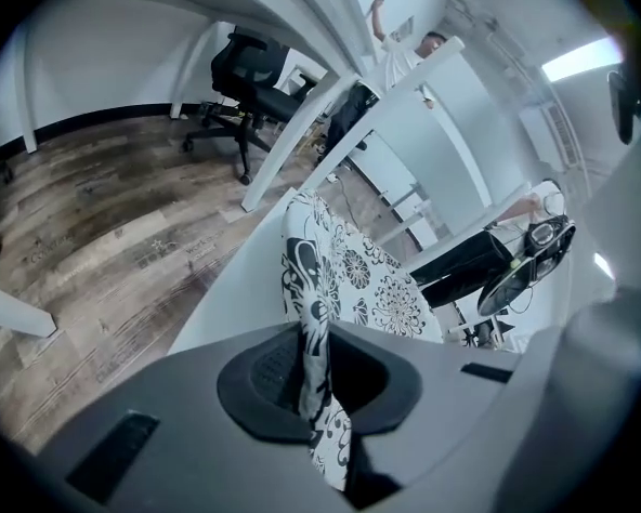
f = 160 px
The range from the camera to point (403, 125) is 210 mm.
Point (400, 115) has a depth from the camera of 201 mm.
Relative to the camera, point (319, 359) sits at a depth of 85 mm.
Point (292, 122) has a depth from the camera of 428 mm.
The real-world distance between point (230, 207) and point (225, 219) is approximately 72 mm.
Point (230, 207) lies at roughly 654 mm from the camera.
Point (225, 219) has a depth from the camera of 619 mm.
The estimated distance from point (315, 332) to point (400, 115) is 327 mm.
